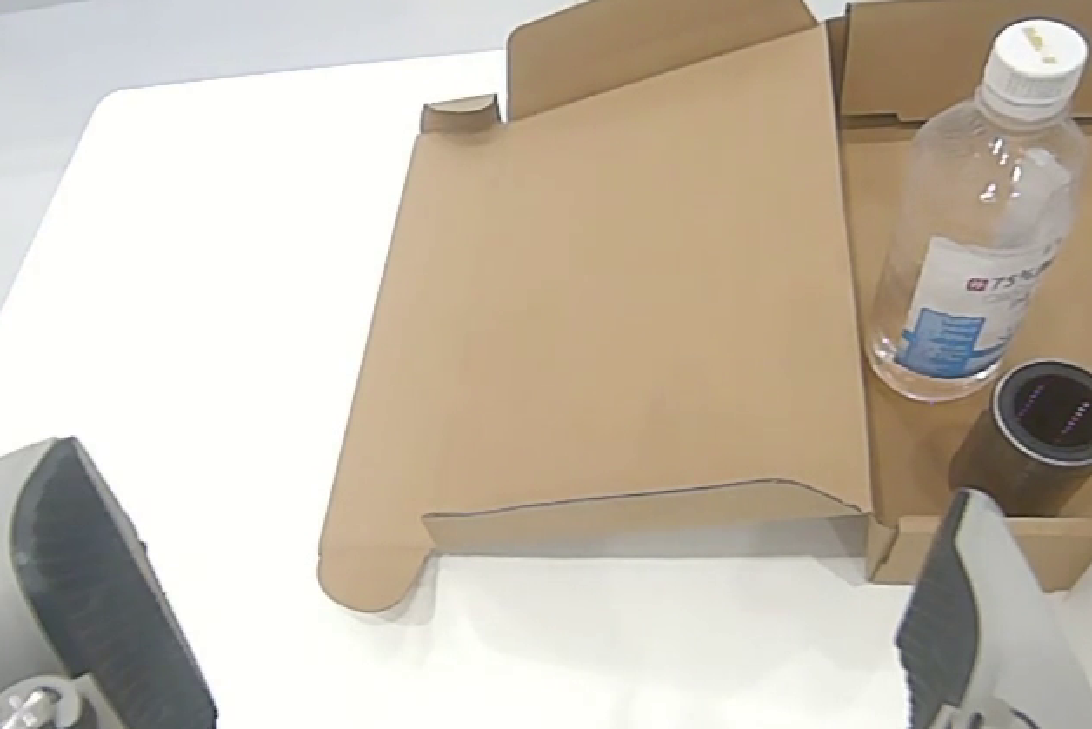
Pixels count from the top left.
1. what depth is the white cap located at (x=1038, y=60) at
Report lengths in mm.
272 millimetres.
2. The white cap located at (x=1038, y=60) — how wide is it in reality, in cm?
3.0 centimetres.
